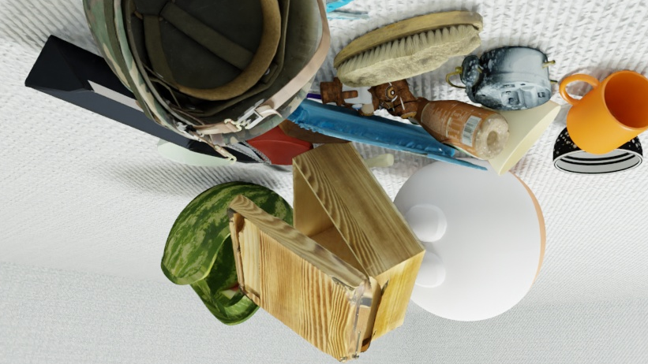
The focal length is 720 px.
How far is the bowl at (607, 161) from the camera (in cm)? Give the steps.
Edge pixels: (553, 148), (643, 160)
Real size across the view: about 12.6 cm
Apparent size = sqrt((643 - 553)^2 + (160 - 148)^2) = 91 px
Depth = focal length * real size / apparent size = 720 * 12.6 / 91 = 99.7 cm
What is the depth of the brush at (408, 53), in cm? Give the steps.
Edge pixels: (335, 70), (482, 23)
Real size across the view: about 16.9 cm
Apparent size = sqrt((482 - 335)^2 + (70 - 23)^2) = 154 px
Depth = focal length * real size / apparent size = 720 * 16.9 / 154 = 79.0 cm
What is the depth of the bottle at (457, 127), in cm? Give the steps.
Edge pixels: (423, 106), (505, 144)
Real size across the view: about 11.4 cm
Apparent size = sqrt((505 - 423)^2 + (144 - 106)^2) = 90 px
Depth = focal length * real size / apparent size = 720 * 11.4 / 90 = 91.2 cm
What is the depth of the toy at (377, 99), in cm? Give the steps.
Edge pixels: (319, 87), (426, 100)
Real size across the view: about 13.3 cm
Apparent size = sqrt((426 - 319)^2 + (100 - 87)^2) = 108 px
Depth = focal length * real size / apparent size = 720 * 13.3 / 108 = 88.7 cm
